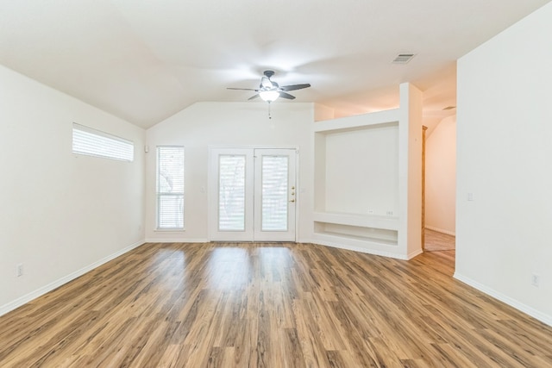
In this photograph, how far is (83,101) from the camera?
3625mm

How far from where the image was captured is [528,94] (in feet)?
8.75

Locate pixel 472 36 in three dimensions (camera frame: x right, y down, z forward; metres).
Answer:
(2.34, -1.76, 3.03)

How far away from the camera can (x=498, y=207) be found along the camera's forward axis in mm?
2971

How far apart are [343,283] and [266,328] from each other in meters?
1.42

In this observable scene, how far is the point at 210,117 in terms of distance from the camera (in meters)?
5.57

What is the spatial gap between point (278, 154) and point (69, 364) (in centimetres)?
454

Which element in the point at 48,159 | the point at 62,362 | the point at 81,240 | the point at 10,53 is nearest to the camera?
the point at 62,362

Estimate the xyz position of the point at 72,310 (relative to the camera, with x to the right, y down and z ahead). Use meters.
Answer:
(-2.10, 1.31, 2.62)

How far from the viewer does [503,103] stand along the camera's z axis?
2.94 meters

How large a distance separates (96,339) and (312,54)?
12.8ft

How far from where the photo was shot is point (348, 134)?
5512 mm

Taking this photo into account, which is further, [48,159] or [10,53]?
[48,159]

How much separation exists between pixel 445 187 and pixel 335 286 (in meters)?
5.38

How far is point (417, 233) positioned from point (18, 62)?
19.9 feet

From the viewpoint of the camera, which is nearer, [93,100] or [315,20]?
[315,20]

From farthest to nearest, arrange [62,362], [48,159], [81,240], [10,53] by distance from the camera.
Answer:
[81,240] → [48,159] → [10,53] → [62,362]

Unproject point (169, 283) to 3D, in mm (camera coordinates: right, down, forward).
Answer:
(-1389, 1304, 3309)

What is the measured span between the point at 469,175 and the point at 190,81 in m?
4.45

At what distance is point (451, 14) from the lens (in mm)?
2619

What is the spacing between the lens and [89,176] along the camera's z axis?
380 centimetres

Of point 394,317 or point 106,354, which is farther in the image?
point 394,317

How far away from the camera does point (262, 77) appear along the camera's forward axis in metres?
3.80
